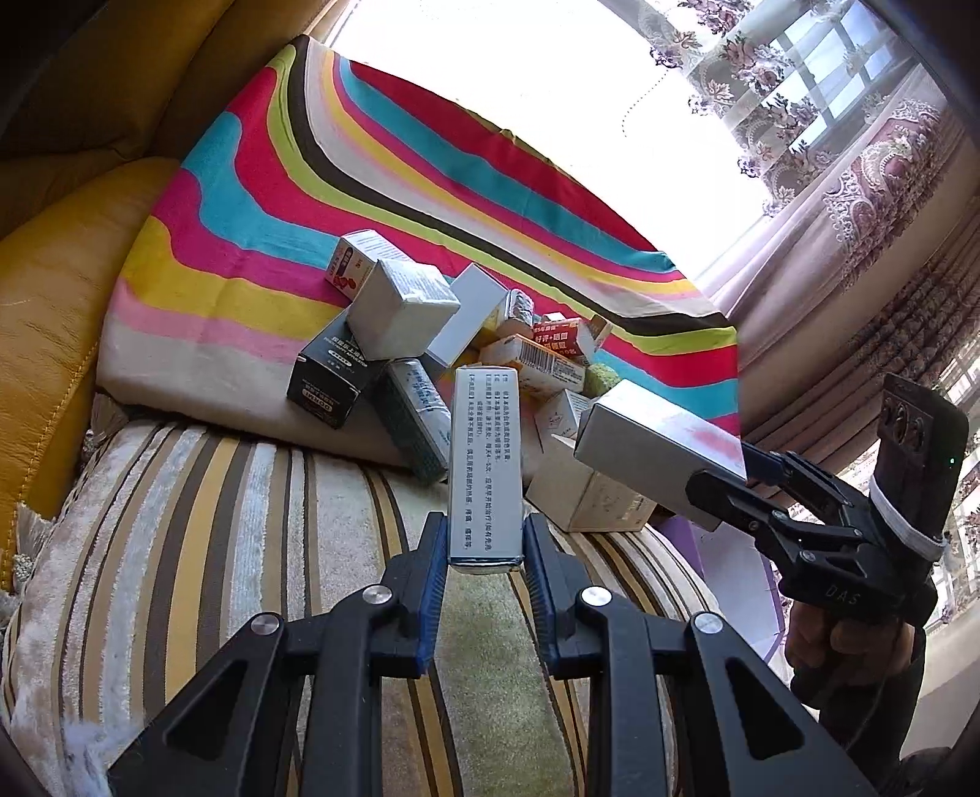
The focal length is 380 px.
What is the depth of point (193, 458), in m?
0.140
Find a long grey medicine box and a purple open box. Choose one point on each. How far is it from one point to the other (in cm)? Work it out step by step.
Long grey medicine box: pixel (486, 466), depth ≈ 12.3 cm
Purple open box: pixel (735, 558), depth ≈ 53.1 cm
Difference across the image ≈ 50.3 cm
Depth difference = 53.1 - 12.3 = 40.8 cm
Straight-line distance = √(difference across the image² + depth difference²) = √(50.3² + 40.8²) = 64.8 cm
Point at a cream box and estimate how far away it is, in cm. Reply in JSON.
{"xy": [588, 494], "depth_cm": 23.0}
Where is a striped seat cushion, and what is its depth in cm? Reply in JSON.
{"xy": [215, 522], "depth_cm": 11.7}
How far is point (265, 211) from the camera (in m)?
0.260
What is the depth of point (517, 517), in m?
0.115
